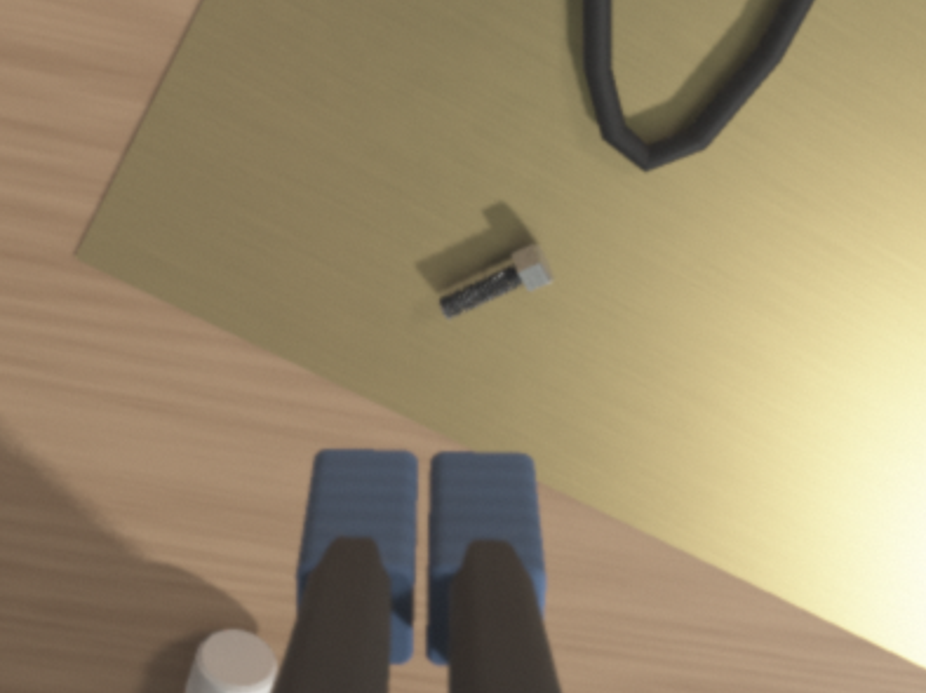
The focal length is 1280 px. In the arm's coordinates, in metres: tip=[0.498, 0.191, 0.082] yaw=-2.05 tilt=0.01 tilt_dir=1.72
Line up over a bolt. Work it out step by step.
Bolt: at (501, 283)
Where the gripper would land: (440, 82)
Error right in the picture: about 0.013 m
Error up in the picture: about -0.037 m
Picture right, in the arm's axes = (cos(yaw), sin(yaw)) = (cos(-2.05), sin(-2.05)) = (-0.461, -0.887)
Picture up, in the arm's axes = (-sin(yaw), cos(yaw)) = (0.887, -0.461)
Move = error right * picture right + error up * picture up = 0.013 * (-0.461, -0.887) + (-0.037) * (0.887, -0.461) = (-0.039, 0.006) m
Target = tip + move = (0.498, 0.191) + (-0.039, 0.006) = (0.459, 0.197) m
Length of the move = sqrt((-0.039)^2 + 0.006^2) = 0.039 m
Lined up before moving (within 0.02 m)? 0.039 >= 0.02, so no
